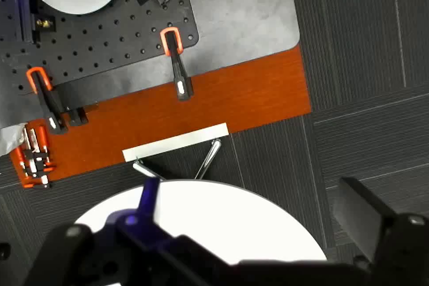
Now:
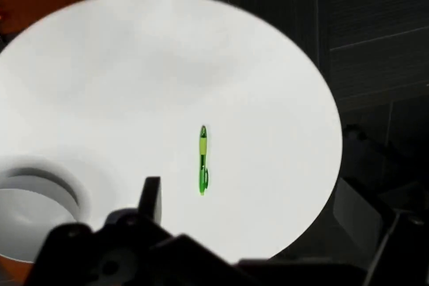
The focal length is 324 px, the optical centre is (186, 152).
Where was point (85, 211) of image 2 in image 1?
out of view
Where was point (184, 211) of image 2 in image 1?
out of view
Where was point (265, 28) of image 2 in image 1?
[261, 202]
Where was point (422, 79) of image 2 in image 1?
[416, 212]
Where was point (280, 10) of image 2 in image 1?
[278, 159]
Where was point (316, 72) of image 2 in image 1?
[303, 230]
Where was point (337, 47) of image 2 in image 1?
[332, 186]
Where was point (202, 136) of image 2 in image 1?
hidden
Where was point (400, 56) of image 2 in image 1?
[390, 193]
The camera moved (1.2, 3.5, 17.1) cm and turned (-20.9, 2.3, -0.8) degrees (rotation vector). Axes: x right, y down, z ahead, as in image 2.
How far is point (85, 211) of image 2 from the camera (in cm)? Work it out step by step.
Same point in image 1: out of view, so can't triangulate
Depth by eye ≈ 59.0 cm
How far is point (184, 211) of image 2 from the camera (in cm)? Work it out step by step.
Same point in image 1: out of view, so can't triangulate
Depth by eye ≈ 59.6 cm
